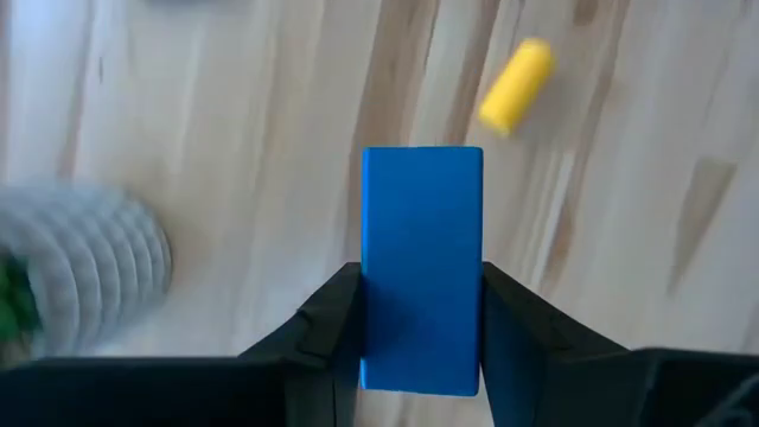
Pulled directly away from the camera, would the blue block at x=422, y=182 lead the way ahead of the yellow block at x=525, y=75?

No

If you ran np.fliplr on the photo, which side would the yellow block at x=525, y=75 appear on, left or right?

Left

